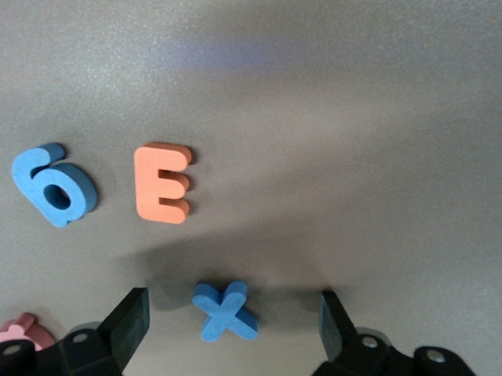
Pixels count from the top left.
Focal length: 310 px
From the hand's current position, the pink letter located at 20,330 is to the left.
